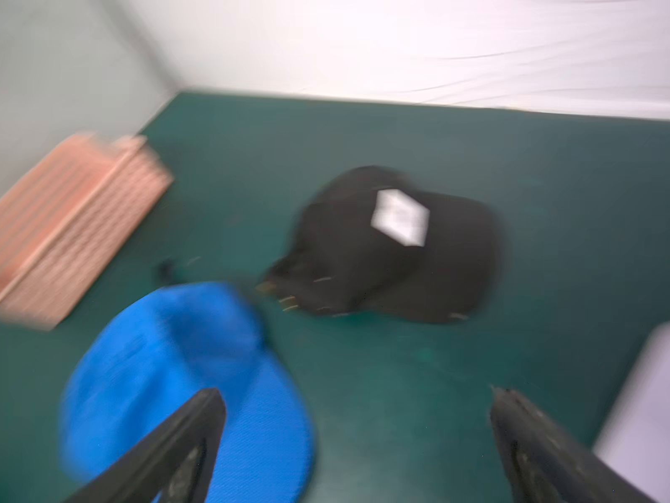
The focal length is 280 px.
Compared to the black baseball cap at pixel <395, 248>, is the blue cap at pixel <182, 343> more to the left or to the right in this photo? Left.
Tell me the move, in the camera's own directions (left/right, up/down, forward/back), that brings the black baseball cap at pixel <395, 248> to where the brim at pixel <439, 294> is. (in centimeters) 5.1 centimetres right, then 4.7 centimetres down, then 0.9 centimetres forward.
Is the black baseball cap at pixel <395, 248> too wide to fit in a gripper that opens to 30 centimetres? Nope.
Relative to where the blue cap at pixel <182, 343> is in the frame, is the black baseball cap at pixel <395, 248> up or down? Up.
